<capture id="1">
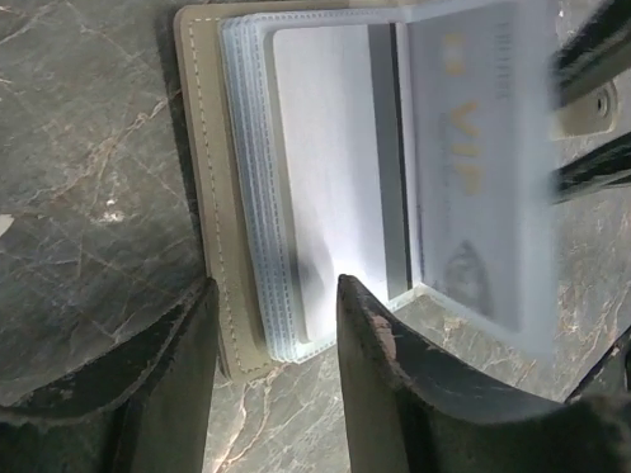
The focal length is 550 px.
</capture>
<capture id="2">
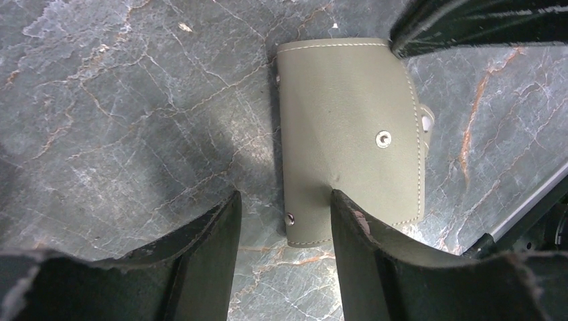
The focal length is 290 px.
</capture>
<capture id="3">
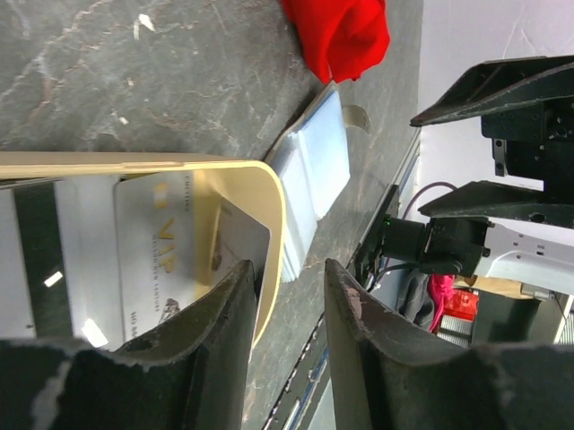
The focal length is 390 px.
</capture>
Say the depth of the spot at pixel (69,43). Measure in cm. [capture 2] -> about 11.8 centimeters
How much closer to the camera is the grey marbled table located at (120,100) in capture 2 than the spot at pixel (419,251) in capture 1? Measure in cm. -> 5.4 centimeters
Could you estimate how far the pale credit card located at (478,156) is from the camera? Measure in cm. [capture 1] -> about 15.1 centimeters
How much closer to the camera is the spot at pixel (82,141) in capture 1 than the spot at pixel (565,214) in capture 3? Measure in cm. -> 15.0 centimeters
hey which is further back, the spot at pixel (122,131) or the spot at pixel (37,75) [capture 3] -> the spot at pixel (122,131)
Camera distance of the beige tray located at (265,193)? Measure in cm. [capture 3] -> about 20.3 centimeters
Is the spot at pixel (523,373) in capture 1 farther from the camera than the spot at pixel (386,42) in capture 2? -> yes
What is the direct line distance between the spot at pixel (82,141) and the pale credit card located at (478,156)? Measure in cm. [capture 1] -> about 10.2 centimeters
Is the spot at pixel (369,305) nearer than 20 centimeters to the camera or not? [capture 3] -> yes
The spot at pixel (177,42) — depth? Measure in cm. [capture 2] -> about 13.3 centimeters
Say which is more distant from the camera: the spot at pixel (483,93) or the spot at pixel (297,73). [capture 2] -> the spot at pixel (483,93)
